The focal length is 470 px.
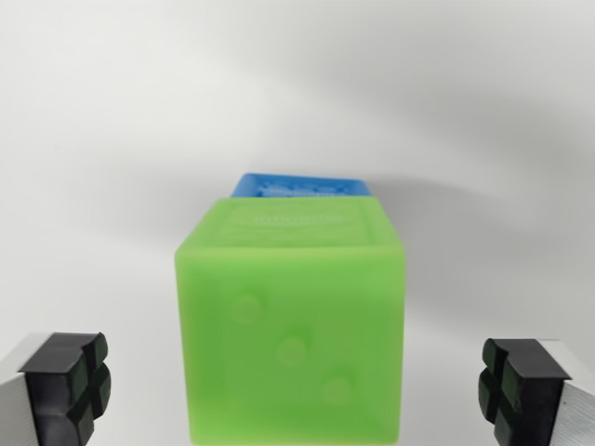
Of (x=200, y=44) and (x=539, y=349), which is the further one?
(x=200, y=44)

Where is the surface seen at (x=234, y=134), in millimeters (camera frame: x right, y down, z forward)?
(-30, -39, 202)

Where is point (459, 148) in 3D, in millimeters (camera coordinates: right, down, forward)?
(67, -33, 204)

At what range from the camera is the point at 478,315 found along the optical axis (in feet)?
0.747

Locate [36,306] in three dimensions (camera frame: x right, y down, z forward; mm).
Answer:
(-128, 39, 226)

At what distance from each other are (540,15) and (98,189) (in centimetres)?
19.8

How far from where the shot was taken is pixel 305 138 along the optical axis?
203 mm

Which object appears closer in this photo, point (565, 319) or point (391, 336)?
point (391, 336)

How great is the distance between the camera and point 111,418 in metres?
0.244

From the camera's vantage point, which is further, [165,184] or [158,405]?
[158,405]

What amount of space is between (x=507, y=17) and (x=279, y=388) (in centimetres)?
16.7

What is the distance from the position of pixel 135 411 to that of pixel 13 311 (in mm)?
77

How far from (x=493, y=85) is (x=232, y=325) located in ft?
0.498

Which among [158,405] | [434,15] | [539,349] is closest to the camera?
[539,349]

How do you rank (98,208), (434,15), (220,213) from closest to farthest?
(220,213) < (434,15) < (98,208)

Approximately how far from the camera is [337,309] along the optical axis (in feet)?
0.366

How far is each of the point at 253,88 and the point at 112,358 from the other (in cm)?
14.7

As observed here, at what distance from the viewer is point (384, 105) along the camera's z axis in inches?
7.83

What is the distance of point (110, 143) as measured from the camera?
0.204 metres

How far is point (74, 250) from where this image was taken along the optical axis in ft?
0.714

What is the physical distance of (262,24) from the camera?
7.48 inches

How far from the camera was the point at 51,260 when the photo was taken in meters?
0.219

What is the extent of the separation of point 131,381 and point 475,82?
8.40 inches
